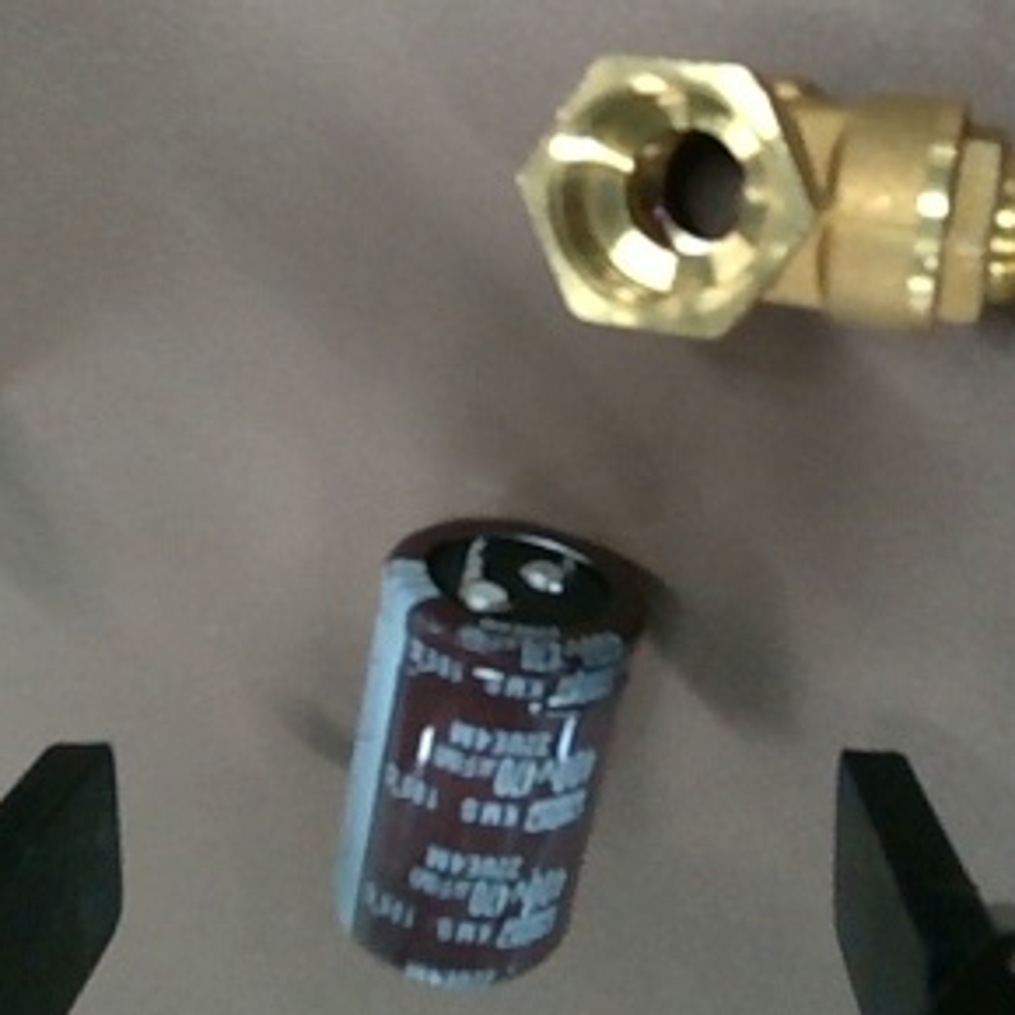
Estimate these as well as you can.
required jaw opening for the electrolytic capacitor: 1 in
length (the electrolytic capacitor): 2 in
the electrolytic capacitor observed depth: 6 in
